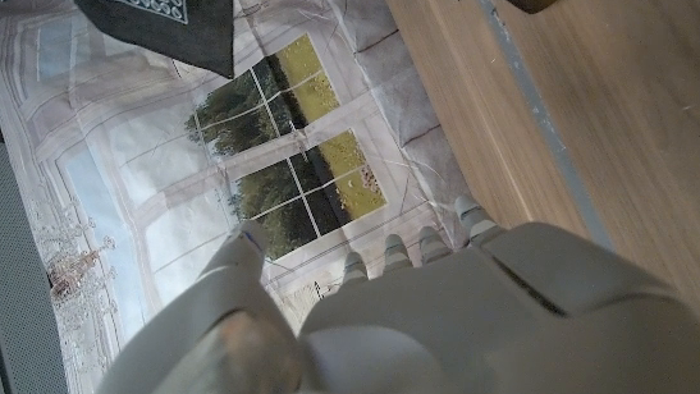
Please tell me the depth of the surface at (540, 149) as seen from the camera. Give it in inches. It's roughly 9in from the lens.
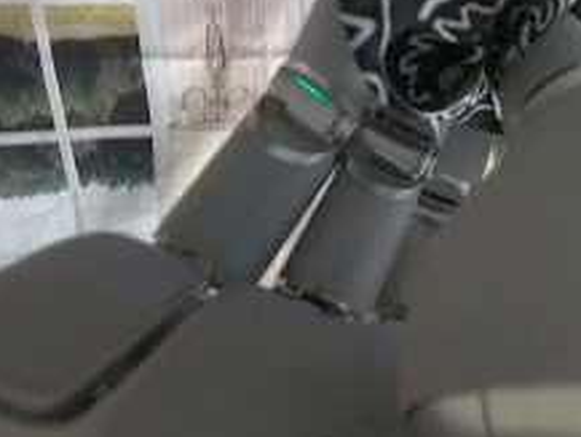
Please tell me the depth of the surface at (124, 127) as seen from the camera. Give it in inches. It's roughly 29in from the lens.
